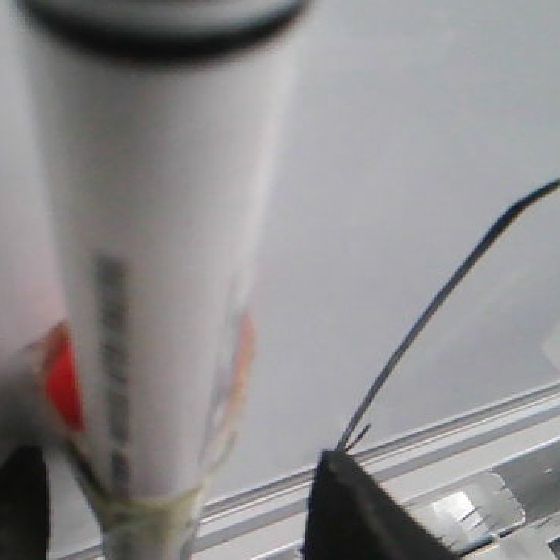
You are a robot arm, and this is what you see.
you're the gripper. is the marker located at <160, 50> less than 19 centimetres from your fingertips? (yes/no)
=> yes
